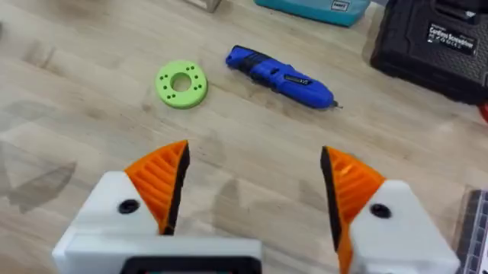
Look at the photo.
Distance, the round lime-green plastic disc @ (181, 83) to the bright blue cylindrical screwdriver @ (280, 75)? Measure in cm.
18.0 cm
What gripper opening do I need for the bright blue cylindrical screwdriver @ (280, 75)? Measure in cm.
5.1 cm
Determine the length of the bright blue cylindrical screwdriver @ (280, 75). Measure in cm.
22.1 cm
